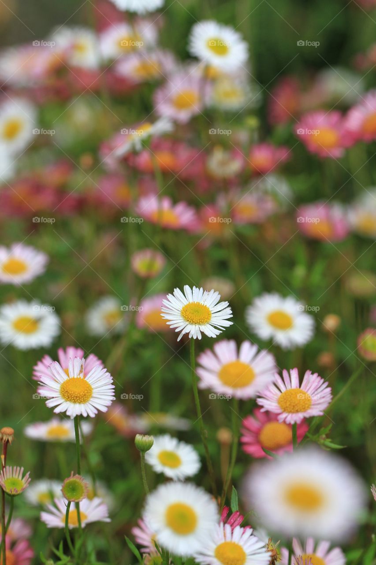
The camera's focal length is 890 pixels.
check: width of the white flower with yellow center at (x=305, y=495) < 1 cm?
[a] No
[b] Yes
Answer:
a
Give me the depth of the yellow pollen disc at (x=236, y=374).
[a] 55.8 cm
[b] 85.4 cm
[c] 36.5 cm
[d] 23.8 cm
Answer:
d
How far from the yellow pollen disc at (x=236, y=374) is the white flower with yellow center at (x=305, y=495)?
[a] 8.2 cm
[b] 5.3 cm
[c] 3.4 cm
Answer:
a
